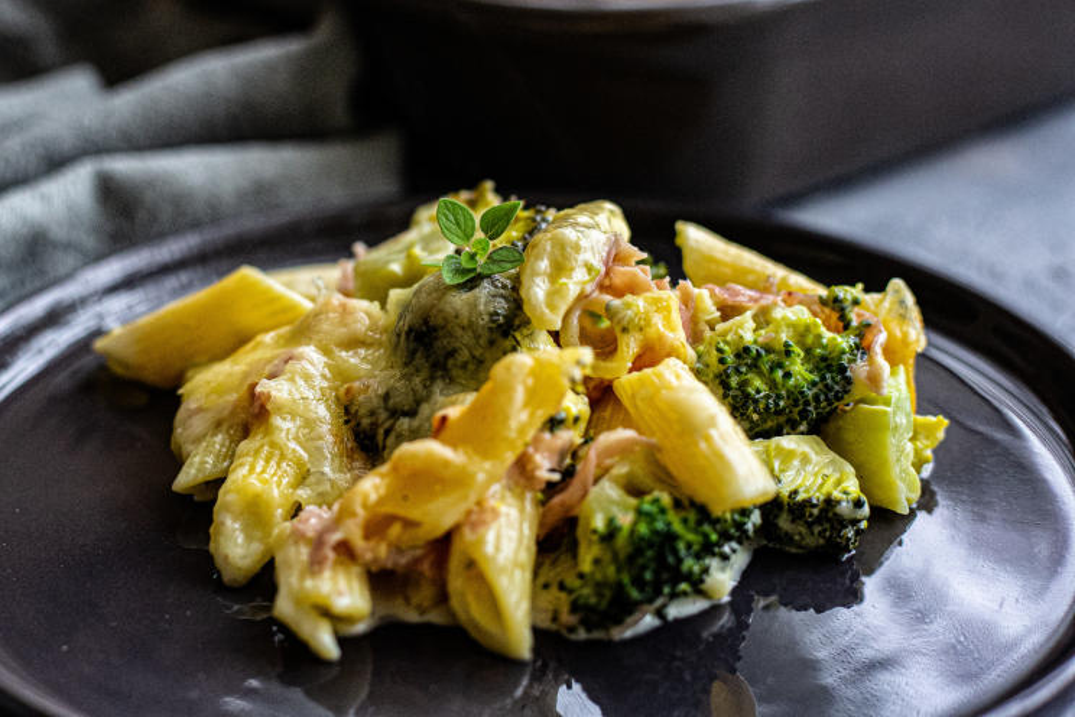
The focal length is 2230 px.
Need depth of the broccoli floret at (642, 558) from the camera. Roughly is fine. Tell me briefly.

Roughly 15 in.

would the penne pasta at (496, 570) be more than 1.1 in across

no

